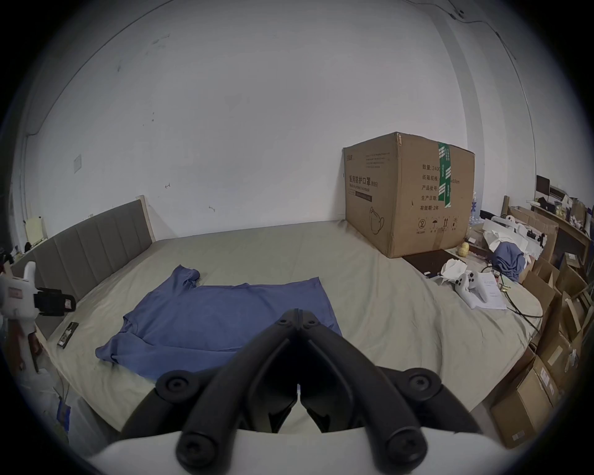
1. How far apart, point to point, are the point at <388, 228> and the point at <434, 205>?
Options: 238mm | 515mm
238mm
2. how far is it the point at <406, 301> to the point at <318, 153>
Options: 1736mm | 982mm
982mm
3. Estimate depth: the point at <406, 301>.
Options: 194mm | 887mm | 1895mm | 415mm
415mm
